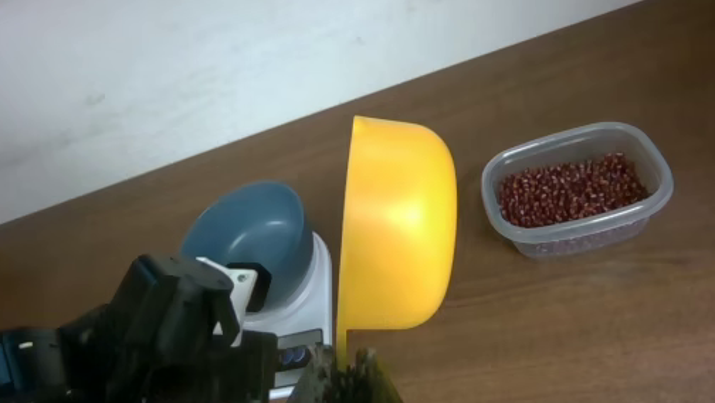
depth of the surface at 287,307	52 centimetres.
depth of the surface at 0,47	70 centimetres.
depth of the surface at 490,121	64 centimetres.
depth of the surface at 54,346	28 centimetres.
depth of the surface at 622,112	56 centimetres.
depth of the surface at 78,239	84 centimetres.
